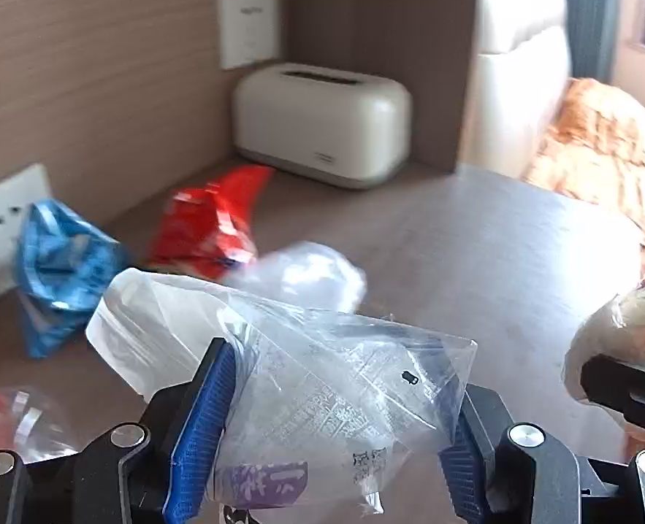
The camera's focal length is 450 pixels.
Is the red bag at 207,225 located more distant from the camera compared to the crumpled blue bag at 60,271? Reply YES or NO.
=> YES
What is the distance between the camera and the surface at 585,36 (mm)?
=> 1724 mm
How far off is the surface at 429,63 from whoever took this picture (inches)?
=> 16.3 in
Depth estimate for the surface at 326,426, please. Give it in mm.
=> 94 mm
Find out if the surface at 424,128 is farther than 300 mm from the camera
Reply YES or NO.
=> YES
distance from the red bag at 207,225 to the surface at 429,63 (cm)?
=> 28.7 cm
